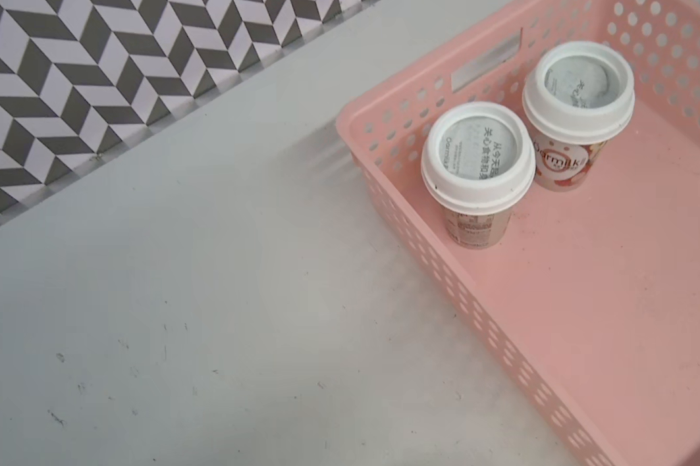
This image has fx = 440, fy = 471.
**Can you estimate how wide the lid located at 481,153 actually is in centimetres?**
7

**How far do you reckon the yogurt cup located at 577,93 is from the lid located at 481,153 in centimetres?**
9

